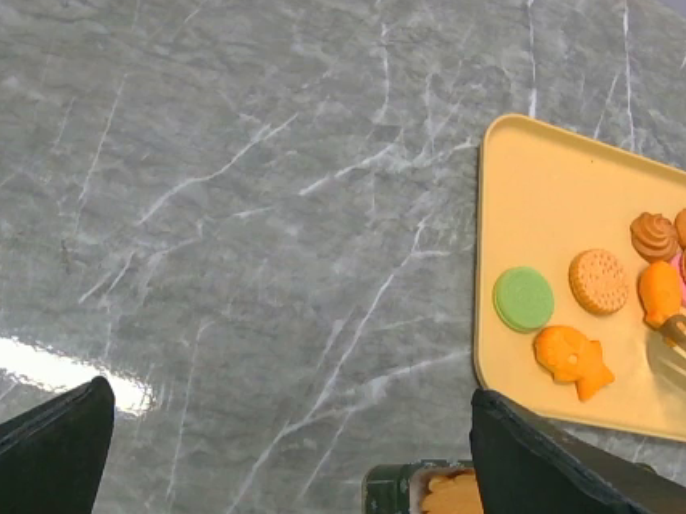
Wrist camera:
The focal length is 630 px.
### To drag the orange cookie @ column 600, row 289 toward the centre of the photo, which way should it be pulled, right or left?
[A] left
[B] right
[A]

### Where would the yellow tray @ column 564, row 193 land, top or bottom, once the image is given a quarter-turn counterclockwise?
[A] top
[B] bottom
[A]

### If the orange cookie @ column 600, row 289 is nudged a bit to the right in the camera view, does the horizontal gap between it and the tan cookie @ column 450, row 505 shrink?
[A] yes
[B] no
[B]

